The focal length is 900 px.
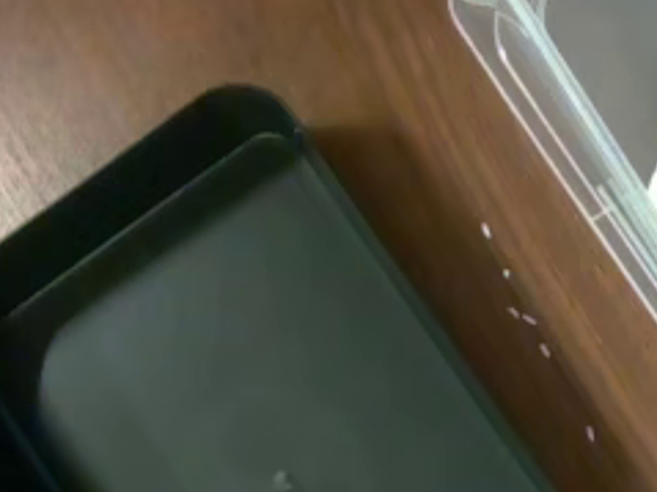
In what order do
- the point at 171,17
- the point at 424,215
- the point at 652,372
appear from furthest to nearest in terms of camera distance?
the point at 171,17, the point at 424,215, the point at 652,372

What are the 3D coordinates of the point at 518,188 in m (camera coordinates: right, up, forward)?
(0.079, 0.024, 0.365)

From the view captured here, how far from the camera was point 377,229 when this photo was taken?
0.378 metres

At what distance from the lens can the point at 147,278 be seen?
15.59 inches

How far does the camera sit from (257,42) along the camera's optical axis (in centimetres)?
39.9

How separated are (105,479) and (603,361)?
0.213 meters

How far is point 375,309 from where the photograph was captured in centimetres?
37.1

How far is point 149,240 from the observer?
39.7 cm

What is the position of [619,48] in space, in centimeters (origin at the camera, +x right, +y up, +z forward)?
(12.0, 8.2, 36.0)

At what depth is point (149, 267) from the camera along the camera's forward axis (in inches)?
15.59

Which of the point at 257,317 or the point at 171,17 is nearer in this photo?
the point at 257,317

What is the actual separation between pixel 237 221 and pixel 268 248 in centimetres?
1.7

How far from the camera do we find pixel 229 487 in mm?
379

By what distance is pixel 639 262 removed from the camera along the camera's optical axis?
13.71 inches

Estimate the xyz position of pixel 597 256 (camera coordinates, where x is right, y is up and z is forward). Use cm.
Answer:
(11.0, -0.4, 35.5)

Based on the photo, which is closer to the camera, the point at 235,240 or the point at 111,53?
the point at 235,240

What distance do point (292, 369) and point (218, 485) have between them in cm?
5.7

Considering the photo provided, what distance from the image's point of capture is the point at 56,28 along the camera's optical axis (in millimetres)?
421

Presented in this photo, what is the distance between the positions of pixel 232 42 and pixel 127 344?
134 mm

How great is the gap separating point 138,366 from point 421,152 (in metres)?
0.148

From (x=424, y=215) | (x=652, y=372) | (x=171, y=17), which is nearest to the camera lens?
(x=652, y=372)

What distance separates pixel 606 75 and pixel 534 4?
0.137 ft
